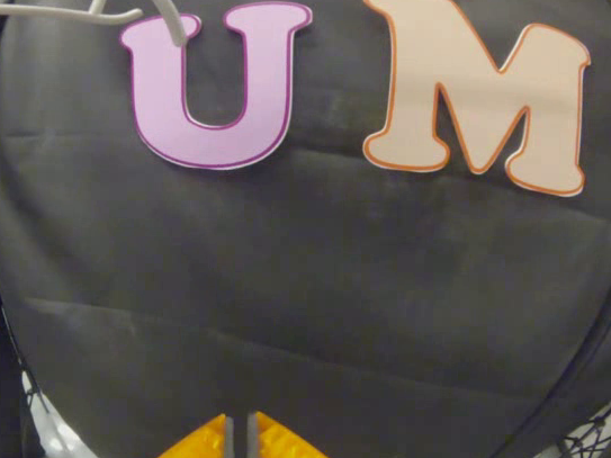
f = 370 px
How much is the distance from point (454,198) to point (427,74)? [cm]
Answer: Approximately 18.7 centimeters
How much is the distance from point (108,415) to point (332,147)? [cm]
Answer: Approximately 79.7 centimeters
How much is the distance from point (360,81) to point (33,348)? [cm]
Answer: Approximately 88.5 centimeters
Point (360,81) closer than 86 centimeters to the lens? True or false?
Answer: True
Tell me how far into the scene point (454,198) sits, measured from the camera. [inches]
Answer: Approximately 18.2 inches
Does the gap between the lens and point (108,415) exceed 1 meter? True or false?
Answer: False
